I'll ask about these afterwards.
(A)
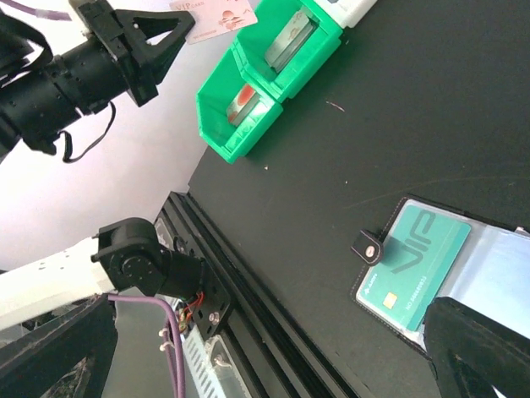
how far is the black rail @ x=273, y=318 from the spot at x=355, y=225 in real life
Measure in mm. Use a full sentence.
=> Measured point to point, the spot at x=355, y=225 and the black rail @ x=273, y=318 are 136 mm apart.
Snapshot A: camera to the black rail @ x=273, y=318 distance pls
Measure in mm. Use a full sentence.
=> The black rail @ x=273, y=318 lies at roughly 359 mm from the camera.
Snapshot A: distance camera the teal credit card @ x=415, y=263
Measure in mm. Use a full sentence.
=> The range from the camera to the teal credit card @ x=415, y=263 is 249 mm.
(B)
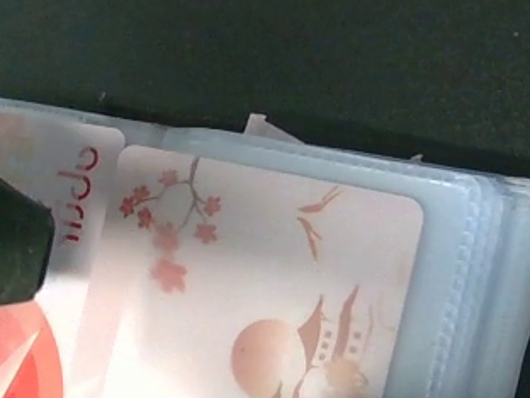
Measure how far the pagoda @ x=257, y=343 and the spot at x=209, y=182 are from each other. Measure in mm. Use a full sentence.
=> A string stretched from the pagoda @ x=257, y=343 to the spot at x=209, y=182 would measure 28 mm.
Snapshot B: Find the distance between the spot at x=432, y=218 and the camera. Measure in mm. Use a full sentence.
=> The photo places the spot at x=432, y=218 at a depth of 95 mm.
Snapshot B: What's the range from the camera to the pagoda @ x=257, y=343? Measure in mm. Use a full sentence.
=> The photo places the pagoda @ x=257, y=343 at a depth of 104 mm.
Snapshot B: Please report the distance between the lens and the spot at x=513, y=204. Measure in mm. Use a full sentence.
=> The camera's distance to the spot at x=513, y=204 comes out to 92 mm.
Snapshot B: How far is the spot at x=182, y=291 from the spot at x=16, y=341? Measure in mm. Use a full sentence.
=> Taking depth into account, the spot at x=182, y=291 and the spot at x=16, y=341 are 40 mm apart.
